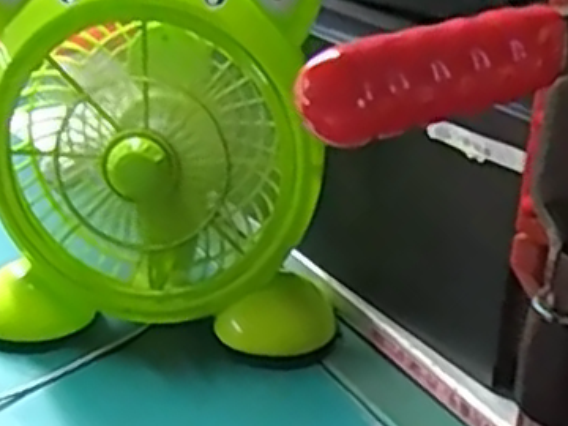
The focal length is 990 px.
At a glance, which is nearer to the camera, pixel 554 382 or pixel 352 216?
pixel 554 382

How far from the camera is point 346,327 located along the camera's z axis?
2.369 feet

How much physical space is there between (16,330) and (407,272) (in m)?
0.324

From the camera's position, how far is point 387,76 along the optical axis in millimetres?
175

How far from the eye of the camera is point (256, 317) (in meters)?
0.700

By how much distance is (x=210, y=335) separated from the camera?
70.7cm

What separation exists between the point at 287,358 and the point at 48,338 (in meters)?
0.178

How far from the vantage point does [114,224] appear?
2.309ft

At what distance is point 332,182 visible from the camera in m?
0.736

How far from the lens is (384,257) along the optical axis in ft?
2.669

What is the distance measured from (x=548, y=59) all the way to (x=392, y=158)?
55.4 centimetres

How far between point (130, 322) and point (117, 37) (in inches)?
8.37

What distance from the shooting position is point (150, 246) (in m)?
0.693

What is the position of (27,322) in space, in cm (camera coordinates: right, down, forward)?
(-18.7, 8.0, 70.9)

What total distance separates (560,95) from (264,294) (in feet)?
1.590

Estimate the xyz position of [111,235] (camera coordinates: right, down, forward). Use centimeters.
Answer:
(-12.1, 1.6, 68.8)

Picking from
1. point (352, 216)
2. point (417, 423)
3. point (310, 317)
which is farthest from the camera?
point (352, 216)

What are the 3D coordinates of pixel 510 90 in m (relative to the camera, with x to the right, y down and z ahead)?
(0.044, -0.023, 0.193)

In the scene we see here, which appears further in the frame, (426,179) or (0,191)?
(426,179)

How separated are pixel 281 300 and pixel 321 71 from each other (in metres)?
0.532

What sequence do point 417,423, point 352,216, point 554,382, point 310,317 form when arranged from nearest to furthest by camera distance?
point 554,382 → point 417,423 → point 310,317 → point 352,216

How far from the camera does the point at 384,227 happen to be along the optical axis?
79.4 centimetres
